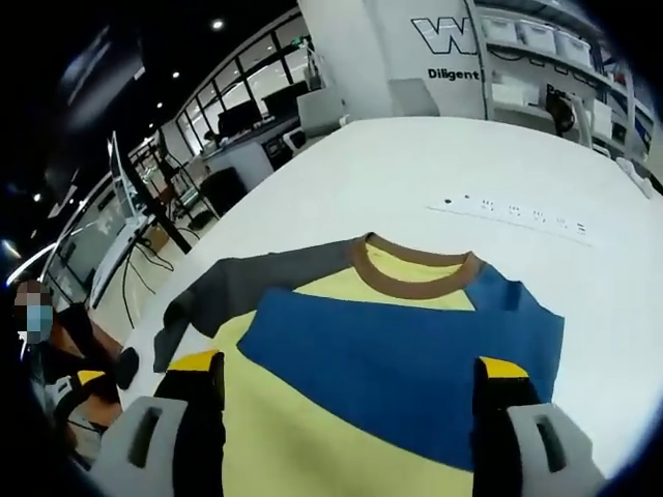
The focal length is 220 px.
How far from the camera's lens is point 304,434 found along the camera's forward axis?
0.133 m

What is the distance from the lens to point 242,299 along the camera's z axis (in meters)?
0.254

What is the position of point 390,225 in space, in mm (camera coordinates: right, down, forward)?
(60, -45, 280)

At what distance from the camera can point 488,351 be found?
0.137 metres

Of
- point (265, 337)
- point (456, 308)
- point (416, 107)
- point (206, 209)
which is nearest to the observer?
point (456, 308)

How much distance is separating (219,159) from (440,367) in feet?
8.570

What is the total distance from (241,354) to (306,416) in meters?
0.099

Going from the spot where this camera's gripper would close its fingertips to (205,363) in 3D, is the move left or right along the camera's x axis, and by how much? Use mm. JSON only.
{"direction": "left", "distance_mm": 77}

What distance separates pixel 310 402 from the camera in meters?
0.153

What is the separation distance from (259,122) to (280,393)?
9.708ft

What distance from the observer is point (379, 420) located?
0.129 metres

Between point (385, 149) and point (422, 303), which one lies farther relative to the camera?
point (385, 149)

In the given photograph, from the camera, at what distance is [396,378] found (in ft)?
0.487

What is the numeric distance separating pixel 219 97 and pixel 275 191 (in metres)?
4.776

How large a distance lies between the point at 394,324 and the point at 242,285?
0.202m

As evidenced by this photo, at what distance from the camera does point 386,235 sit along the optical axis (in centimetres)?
26.9

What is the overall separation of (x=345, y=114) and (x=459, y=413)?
2218 mm

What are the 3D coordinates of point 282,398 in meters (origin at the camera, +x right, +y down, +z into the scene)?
(-0.055, 0.123, 0.160)

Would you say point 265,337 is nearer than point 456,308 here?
No

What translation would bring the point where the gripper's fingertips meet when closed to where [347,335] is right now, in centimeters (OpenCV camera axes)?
(-0.8, 1.3, 5.9)

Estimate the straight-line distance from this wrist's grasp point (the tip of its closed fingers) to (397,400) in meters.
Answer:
0.059

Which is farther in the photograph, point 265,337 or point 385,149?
point 385,149

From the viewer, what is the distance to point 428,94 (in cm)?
136.5

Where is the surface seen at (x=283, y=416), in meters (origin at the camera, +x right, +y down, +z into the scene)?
(-0.052, 0.135, 0.147)

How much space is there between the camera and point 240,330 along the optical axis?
219mm

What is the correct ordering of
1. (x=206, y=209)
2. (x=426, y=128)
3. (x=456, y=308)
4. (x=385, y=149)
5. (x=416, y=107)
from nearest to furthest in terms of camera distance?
1. (x=456, y=308)
2. (x=385, y=149)
3. (x=426, y=128)
4. (x=416, y=107)
5. (x=206, y=209)

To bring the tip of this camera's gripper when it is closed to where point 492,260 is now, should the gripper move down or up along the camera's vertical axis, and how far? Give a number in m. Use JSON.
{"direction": "up", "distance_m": 0.055}
